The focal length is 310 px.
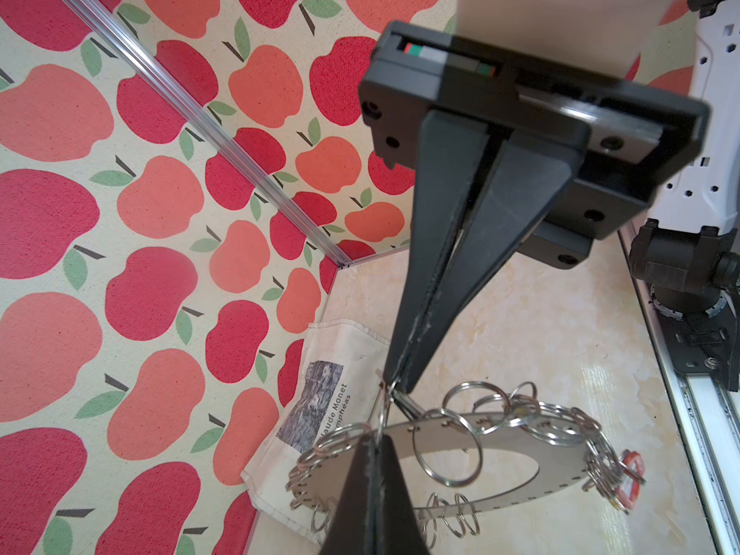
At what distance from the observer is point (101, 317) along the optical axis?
1.868 ft

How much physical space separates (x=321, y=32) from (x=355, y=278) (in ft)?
1.834

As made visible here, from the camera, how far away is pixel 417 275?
0.310 ft

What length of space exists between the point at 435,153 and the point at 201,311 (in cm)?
73.5

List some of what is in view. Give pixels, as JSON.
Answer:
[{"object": "keyring", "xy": [559, 464]}]

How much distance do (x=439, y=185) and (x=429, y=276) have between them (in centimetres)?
2.5

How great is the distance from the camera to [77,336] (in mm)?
541

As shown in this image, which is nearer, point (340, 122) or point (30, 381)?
point (30, 381)

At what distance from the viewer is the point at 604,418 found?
1.333 feet

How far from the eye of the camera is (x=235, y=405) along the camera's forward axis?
0.718 m

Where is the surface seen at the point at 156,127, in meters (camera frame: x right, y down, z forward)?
(-0.476, -0.313, 0.695)

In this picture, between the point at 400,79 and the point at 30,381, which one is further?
the point at 30,381

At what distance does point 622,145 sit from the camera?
0.092 meters

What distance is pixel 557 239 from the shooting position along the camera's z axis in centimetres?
12.6

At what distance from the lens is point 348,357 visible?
65.3cm

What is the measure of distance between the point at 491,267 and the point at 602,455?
85mm

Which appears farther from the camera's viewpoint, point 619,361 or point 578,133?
point 619,361

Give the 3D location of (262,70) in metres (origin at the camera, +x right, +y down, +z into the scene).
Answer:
(-0.221, -0.401, 0.641)
